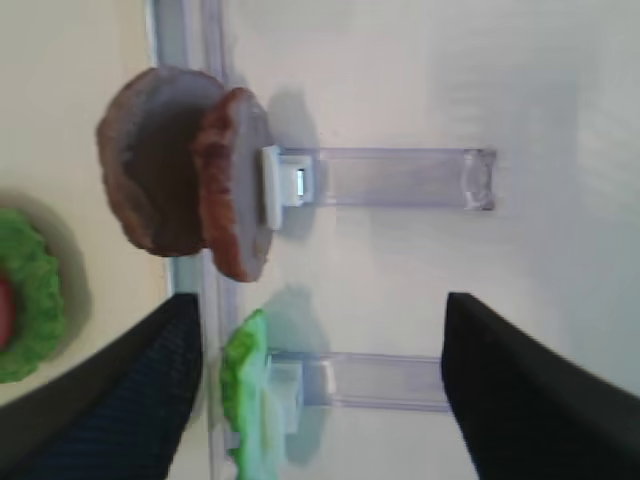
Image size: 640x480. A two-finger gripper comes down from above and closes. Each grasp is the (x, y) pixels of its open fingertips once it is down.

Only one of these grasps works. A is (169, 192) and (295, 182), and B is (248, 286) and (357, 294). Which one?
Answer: A

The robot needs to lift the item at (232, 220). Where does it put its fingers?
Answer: [[184, 236], [290, 146]]

